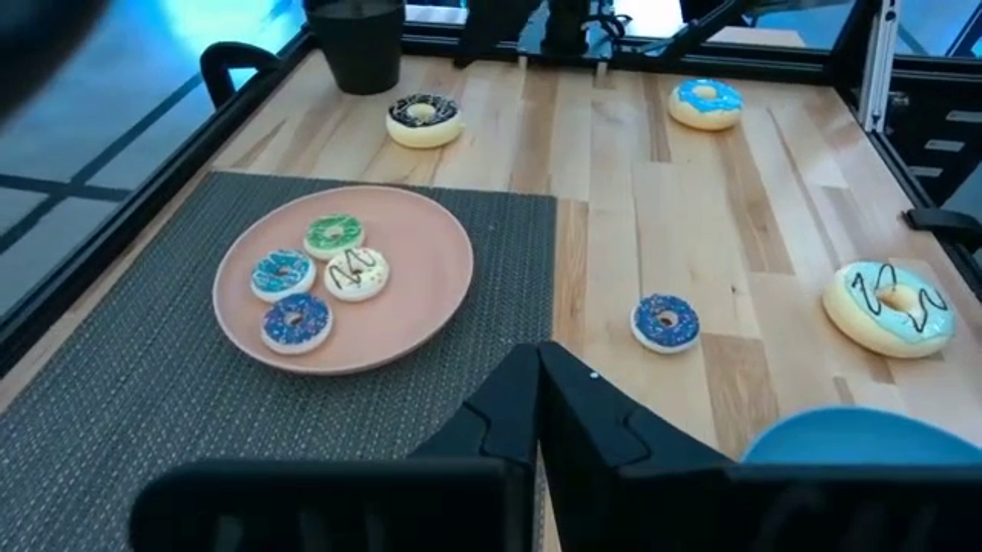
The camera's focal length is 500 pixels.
Can you confirm whether the dark blue donut near x=301, y=305 is wider than 30 mm? Reply YES or NO.
=> YES
Moving the dark blue donut near x=301, y=305 horizontally to reach the small blue donut near x=666, y=321: right or left?
=> Right
What horizontal direction, left or right, takes the small blue donut near x=666, y=321 to the pink plate near x=387, y=324 in this picture?
=> Left
Can you tell me if the small blue donut near x=666, y=321 is right or left of the green donut near x=335, y=232 in this shot?
=> Right
For grasp planning: is the width of the green donut near x=335, y=232 more than 23 mm? Reply YES or NO.
=> YES
